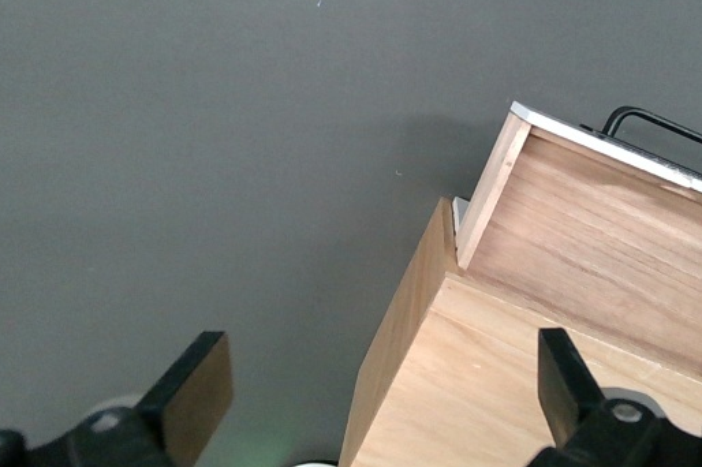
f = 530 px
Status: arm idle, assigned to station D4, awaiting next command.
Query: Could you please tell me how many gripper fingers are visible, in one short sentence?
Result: There are two gripper fingers visible.
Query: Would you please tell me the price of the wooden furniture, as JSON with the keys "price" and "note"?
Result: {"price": null, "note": "The price can't be told from the photo."}
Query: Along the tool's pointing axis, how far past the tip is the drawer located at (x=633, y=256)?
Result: Approximately 319 millimeters.
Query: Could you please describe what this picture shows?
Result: A wooden unit with a pulled-out drawer and a black handle rests on a plain grey surface, with black gripper fingers visible near the bottom of the view.
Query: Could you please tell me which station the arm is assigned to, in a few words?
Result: Station D4
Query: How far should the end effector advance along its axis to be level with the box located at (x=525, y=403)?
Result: 257 millimeters or so.
